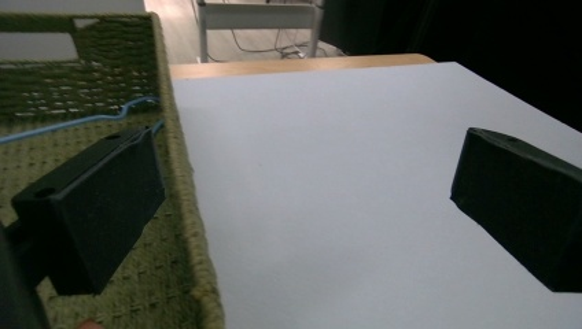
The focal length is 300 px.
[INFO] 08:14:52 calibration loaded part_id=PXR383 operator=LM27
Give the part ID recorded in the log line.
PXR383

Identify whichever of pixel (460,133) and the basket wall at (181,199) lies farther from the camera.
It's pixel (460,133).

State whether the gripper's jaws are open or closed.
Open, with a gap between them

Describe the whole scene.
A gripper with two black jaws is held over a table with a white top and a light wood edge. A greenish-brown woven basket stands on the left with a blue cord-like strand in it. Behind the table are a pale metal frame, some cables on the floor and a dark area on the right.

the depth at pixel (175,106)? In cm, please. A rough figure will do.
Somewhere near 20 centimeters.

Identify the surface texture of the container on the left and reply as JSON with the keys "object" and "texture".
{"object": "basket", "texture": "woven"}

